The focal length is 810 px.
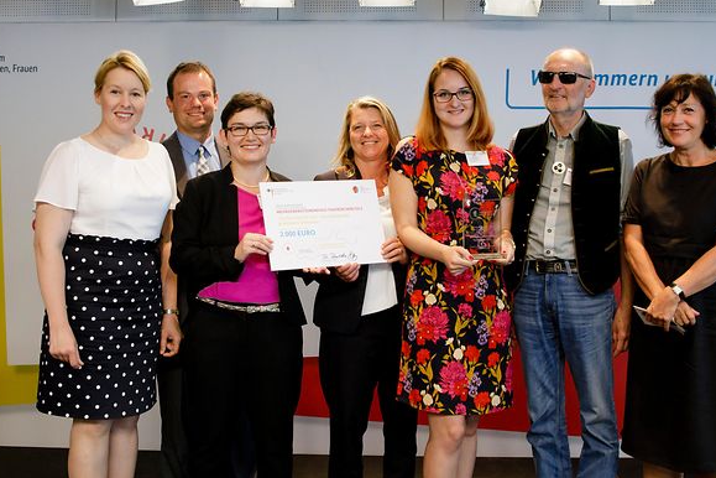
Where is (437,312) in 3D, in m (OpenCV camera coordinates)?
(0.27, 0.25, 2.70)

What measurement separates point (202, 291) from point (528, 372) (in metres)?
1.22

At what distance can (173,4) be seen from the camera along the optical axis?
480 cm

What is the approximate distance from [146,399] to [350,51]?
8.61 ft

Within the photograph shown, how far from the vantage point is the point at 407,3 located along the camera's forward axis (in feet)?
14.8

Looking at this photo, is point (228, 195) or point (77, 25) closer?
point (228, 195)

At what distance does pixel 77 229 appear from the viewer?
2.64 meters

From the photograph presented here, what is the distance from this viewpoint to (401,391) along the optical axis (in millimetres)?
2780

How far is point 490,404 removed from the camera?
2713 millimetres

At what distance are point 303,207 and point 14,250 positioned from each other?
275 cm

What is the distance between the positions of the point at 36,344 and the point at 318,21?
2.49m

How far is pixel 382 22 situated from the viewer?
4.70 meters

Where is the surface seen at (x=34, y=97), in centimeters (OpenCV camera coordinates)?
(-187, -81, 478)

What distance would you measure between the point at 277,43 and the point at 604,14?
188 cm

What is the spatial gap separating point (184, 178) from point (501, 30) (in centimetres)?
225

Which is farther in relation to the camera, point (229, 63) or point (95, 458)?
point (229, 63)

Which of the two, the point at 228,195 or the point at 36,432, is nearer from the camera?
the point at 228,195

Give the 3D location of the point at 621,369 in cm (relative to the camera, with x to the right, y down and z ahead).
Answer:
(151, 75, 454)

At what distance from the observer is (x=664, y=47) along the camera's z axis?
463 centimetres

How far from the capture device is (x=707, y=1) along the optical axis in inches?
184

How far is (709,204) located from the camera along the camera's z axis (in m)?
2.65
